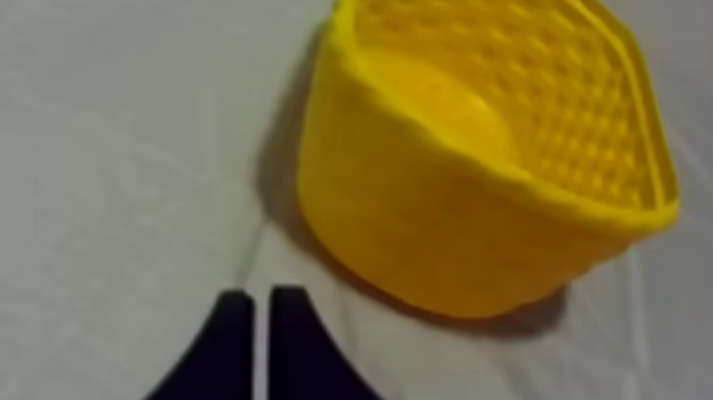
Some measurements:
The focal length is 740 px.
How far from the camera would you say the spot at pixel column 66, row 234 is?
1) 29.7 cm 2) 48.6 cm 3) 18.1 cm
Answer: 1) 29.7 cm
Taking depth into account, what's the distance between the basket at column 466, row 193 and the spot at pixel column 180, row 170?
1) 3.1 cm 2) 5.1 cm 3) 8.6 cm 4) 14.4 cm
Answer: 4) 14.4 cm
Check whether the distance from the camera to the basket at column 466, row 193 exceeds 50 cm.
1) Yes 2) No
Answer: 2) No
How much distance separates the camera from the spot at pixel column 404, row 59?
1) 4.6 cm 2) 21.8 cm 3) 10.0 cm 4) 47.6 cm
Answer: 4) 47.6 cm
